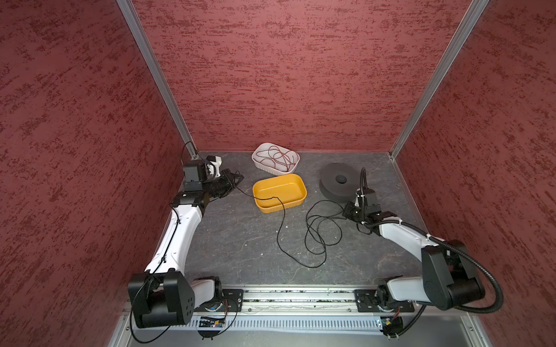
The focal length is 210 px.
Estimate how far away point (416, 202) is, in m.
1.07
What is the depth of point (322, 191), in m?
1.06
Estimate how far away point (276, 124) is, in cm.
111.7
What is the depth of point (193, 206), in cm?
54.4
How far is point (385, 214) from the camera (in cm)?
66.3
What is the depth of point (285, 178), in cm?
105.4
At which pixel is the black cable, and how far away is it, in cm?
(301, 265), 83.7 cm
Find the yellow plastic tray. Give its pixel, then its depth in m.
(290, 190), 1.068 m
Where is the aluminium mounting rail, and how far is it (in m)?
(263, 299), 0.772 m
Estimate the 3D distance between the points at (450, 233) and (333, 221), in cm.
46.3
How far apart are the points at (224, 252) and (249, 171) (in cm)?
44.2
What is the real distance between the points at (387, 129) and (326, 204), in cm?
54.6
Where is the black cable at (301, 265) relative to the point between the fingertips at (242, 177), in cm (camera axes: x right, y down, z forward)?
22.6, 35.2, 3.6
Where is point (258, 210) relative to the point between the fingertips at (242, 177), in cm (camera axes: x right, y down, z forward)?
3.9, 16.3, 18.7
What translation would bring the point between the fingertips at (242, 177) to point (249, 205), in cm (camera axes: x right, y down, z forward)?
-1.2, 14.2, 22.0
